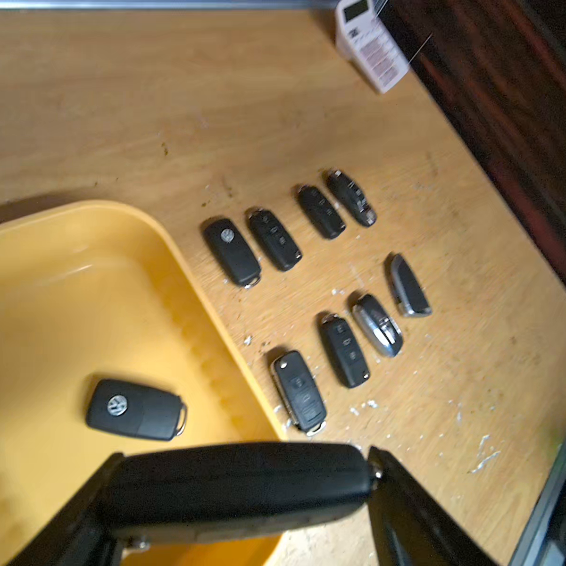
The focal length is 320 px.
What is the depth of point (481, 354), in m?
0.418
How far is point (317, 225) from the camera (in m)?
0.373
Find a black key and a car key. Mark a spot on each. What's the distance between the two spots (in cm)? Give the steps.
Black key: pixel (223, 238), depth ≈ 30.8 cm
Car key: pixel (132, 409), depth ≈ 22.4 cm
Gap in the image plane ≈ 13.8 cm
Depth gap = 30.8 - 22.4 = 8.4 cm
Total distance = √(gap in the image plane² + depth gap²) = √(13.8² + 8.4²) = 16.2 cm
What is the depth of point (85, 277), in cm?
25.6
